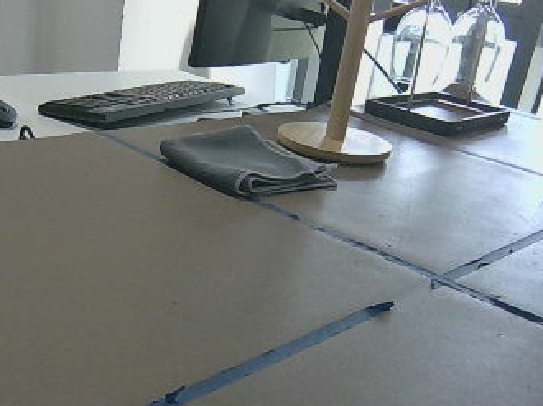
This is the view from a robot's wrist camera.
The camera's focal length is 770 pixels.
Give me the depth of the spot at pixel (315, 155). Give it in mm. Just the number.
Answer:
827
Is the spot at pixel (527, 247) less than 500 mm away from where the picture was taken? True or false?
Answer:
false
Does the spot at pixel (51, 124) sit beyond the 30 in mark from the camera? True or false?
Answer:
true
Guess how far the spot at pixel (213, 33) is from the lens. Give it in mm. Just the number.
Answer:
1078
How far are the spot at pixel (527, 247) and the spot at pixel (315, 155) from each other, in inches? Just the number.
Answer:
10.0
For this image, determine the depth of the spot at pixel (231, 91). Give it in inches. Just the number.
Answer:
60.2
